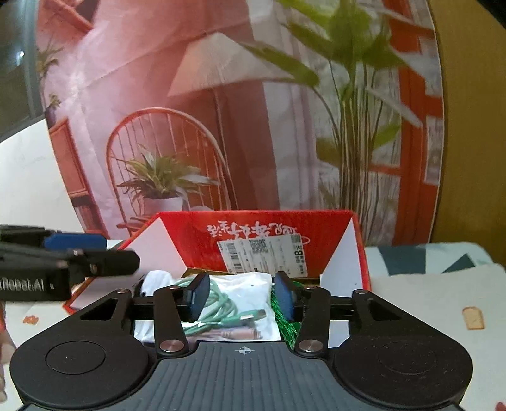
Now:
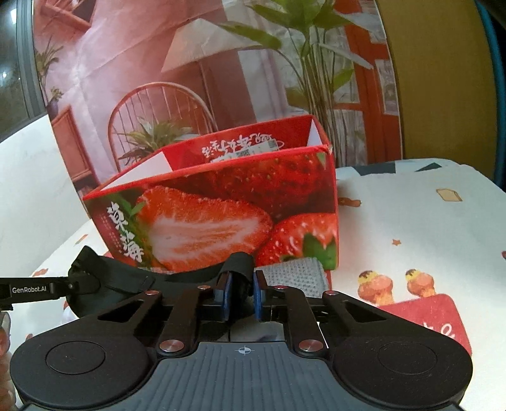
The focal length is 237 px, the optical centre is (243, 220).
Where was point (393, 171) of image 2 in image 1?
[423, 269]
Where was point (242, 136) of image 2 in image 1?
[259, 223]
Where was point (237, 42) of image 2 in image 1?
[264, 71]
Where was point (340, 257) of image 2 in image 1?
out of view
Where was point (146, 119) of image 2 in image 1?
[148, 148]
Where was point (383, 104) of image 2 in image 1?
[425, 171]
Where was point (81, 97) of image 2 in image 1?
[79, 109]
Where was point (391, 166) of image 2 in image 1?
[421, 255]
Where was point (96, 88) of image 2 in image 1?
[95, 103]
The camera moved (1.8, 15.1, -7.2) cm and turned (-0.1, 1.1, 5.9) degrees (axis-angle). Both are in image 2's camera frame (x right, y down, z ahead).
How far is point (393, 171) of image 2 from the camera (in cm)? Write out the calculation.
In image 1: (423, 269)
Lens distortion: too large to triangulate
Depth ~ 40.3 cm
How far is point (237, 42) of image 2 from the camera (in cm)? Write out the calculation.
In image 1: (264, 71)
Lens distortion: too large to triangulate
Depth ~ 48.4 cm
